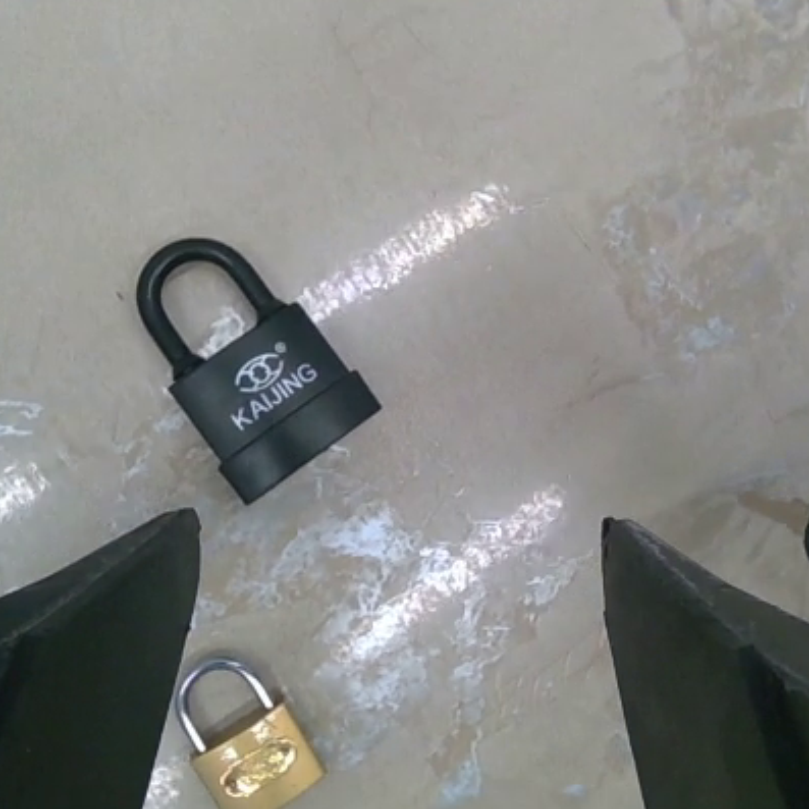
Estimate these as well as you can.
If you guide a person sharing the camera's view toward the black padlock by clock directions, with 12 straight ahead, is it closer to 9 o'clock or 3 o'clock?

9 o'clock

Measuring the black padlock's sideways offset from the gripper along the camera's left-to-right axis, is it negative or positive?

Negative

